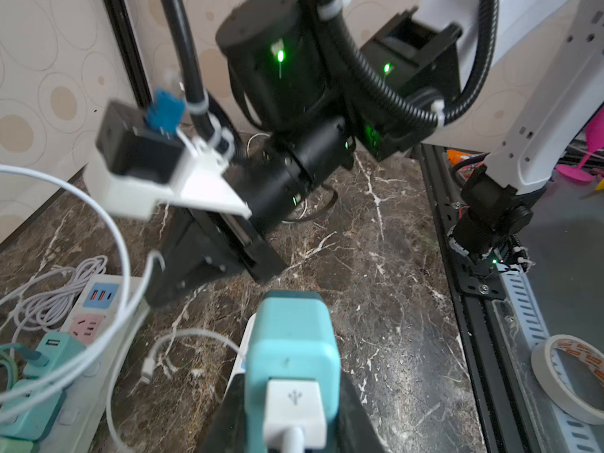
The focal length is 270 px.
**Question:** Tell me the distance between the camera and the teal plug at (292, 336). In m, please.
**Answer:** Around 0.072 m.

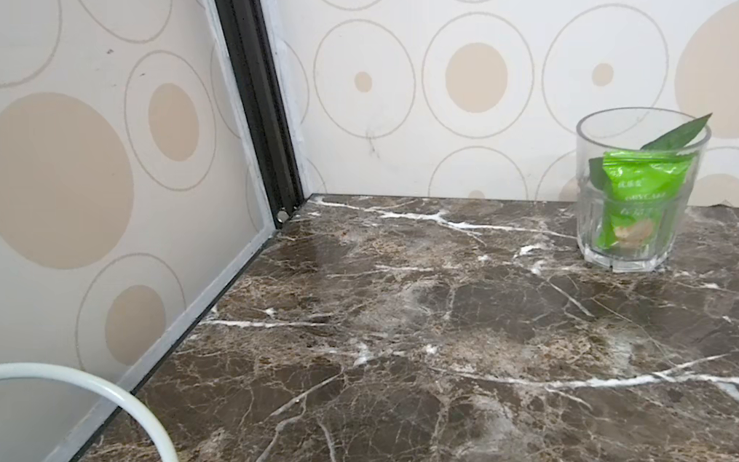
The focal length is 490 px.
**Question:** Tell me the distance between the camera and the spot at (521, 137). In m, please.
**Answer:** Around 0.468 m.

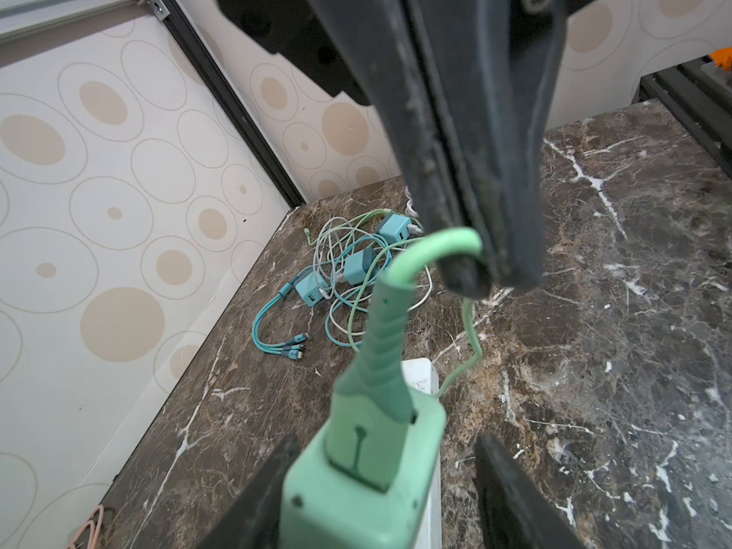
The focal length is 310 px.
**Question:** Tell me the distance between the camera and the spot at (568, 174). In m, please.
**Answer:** Around 0.394 m.

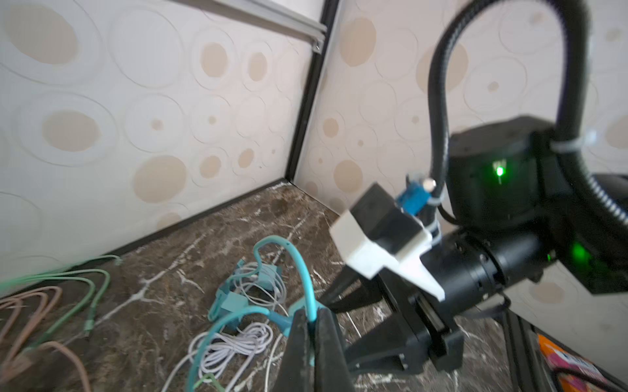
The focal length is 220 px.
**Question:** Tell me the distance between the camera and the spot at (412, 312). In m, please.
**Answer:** Around 0.157 m.

